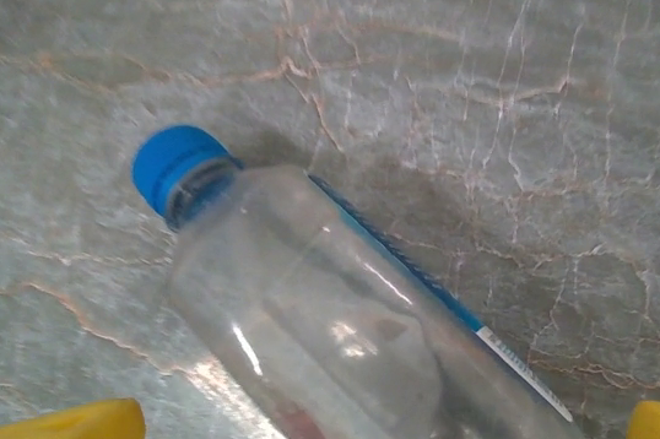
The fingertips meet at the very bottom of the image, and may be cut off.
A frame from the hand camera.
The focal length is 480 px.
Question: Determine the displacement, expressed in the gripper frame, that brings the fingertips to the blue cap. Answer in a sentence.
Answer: Your fingertips get to the blue cap if you move the hand 64 mm left, 35 mm up and 76 mm forward.

